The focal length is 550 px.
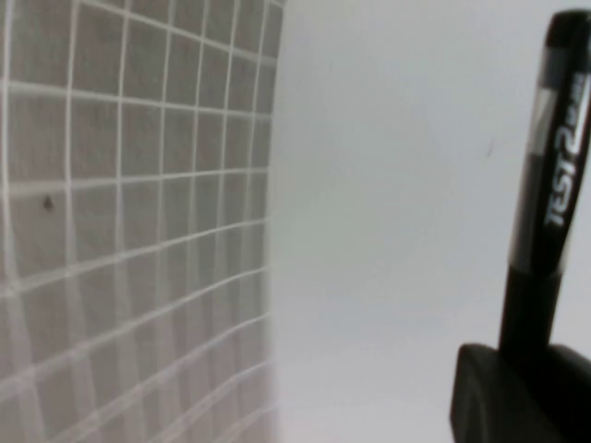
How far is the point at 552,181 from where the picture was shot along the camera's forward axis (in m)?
0.097

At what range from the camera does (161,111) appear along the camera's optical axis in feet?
1.259

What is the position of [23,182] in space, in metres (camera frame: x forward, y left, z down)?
(0.286, 0.135, -0.023)

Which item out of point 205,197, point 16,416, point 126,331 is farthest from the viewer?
point 205,197

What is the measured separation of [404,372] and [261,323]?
0.140 metres

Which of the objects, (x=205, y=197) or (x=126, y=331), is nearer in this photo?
(x=126, y=331)

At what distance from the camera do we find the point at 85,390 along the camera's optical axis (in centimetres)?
33.7

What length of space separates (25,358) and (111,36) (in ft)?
0.616

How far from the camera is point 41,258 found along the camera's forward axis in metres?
0.301

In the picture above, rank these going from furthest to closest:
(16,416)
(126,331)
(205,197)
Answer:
1. (205,197)
2. (126,331)
3. (16,416)

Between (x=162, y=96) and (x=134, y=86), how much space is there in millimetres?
31

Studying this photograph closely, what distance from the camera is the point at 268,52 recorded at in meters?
0.481

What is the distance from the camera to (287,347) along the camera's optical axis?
1.667 feet

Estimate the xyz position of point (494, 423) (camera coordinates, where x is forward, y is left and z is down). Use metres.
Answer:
(0.083, -0.031, 0.029)

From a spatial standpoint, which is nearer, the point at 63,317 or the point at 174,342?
the point at 63,317

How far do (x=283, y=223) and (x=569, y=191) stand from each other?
0.405 m

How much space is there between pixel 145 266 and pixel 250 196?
0.151m

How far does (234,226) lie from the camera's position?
49.0 centimetres

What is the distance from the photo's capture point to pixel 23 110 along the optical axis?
11.05 inches

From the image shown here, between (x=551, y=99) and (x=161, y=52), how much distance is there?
0.325 metres

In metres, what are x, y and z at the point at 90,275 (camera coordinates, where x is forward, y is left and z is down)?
(0.336, 0.119, 0.029)

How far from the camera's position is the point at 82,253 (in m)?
0.329

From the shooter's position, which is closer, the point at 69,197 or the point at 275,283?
the point at 69,197
